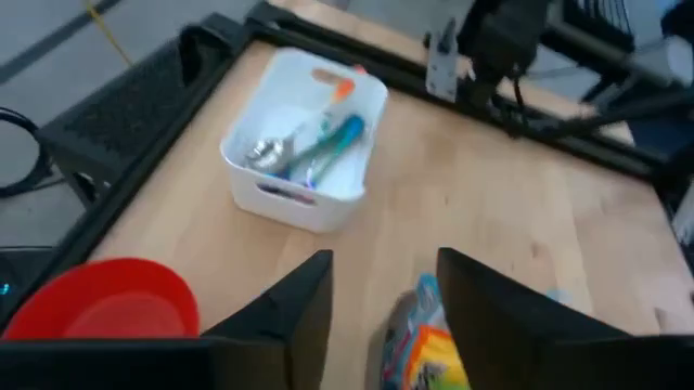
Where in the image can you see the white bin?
[306,142]

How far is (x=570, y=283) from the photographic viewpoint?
435mm

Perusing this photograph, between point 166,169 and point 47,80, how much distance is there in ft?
5.282

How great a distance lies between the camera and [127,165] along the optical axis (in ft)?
1.155

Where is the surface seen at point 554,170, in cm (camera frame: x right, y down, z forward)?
(32.7, -4.5, 55.8)

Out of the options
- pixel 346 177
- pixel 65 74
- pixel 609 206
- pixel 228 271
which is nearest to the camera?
pixel 228 271

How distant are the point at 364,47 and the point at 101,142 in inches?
21.44

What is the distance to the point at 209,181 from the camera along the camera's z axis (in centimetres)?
38.4

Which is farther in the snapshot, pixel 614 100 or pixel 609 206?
pixel 614 100

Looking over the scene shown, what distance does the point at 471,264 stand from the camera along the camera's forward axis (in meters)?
0.091

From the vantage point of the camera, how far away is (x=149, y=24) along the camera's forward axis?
1837 millimetres

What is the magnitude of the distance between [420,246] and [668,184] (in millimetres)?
500

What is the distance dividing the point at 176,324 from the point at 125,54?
72.69 inches

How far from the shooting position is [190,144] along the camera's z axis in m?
0.405

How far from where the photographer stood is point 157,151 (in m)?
0.376

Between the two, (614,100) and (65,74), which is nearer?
(614,100)

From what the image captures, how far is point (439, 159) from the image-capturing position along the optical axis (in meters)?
0.500

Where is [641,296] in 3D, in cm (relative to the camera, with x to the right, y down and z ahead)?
(38.0, 12.8, 45.3)
